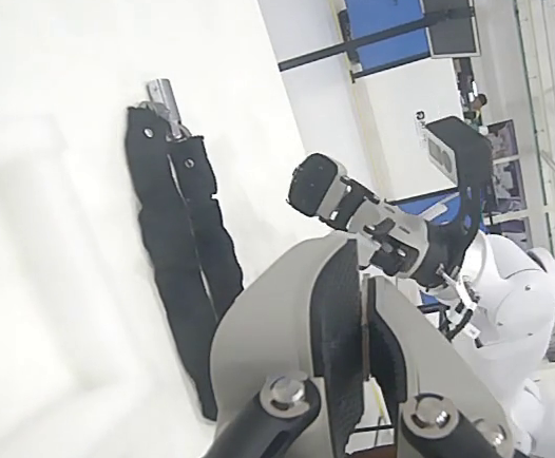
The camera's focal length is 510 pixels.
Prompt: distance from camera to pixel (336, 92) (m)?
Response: I'd estimate 4.360 m.

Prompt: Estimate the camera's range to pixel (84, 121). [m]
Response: Around 0.375 m.

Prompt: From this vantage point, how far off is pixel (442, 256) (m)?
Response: That's 0.439 m.

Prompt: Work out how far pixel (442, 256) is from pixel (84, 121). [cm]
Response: They're about 30.2 cm apart.

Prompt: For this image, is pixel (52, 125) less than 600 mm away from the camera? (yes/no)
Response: yes

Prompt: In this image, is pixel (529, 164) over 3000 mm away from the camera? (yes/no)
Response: yes

